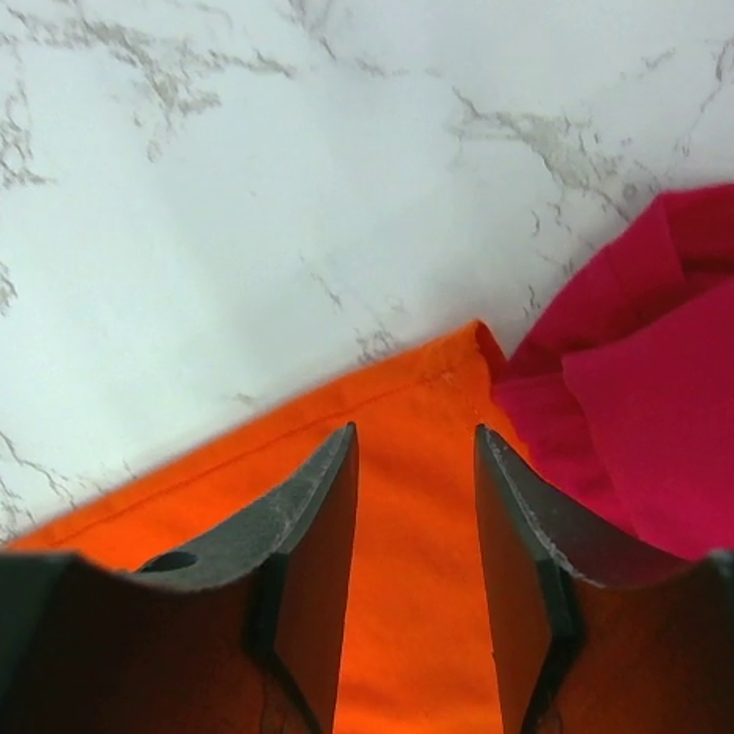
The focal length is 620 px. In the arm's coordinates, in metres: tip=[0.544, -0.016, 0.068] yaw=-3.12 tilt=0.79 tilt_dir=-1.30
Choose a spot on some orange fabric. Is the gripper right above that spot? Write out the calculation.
Orange fabric: at (416, 656)
Where the gripper would land: (449, 411)
Error right in the picture ≈ -0.012 m
Error up in the picture ≈ -0.088 m
Picture right, in the arm's axes = (cos(yaw), sin(yaw)) = (cos(-3.12), sin(-3.12)) = (-1.000, -0.022)
Picture up, in the arm's axes = (-sin(yaw), cos(yaw)) = (0.022, -1.000)
Move = error right · picture right + error up · picture up = -0.012 · (-1.000, -0.022) + (-0.088) · (0.022, -1.000) = (0.010, 0.088) m
New position = tip + move = (0.544, -0.016) + (0.010, 0.088) = (0.554, 0.072) m
Distance to move = √(0.010² + 0.088²) = 0.089 m
Lined up (within 0.02 m)? 0.089 ≥ 0.02, so no
